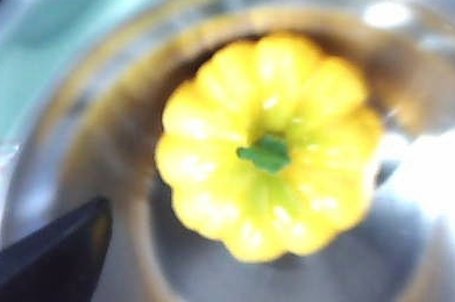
end effector advance needed to reach the yellow pumpkin at column 268, row 146:
0.045 m
the yellow pumpkin at column 268, row 146 offset from gripper (L/R):
0.008 m left
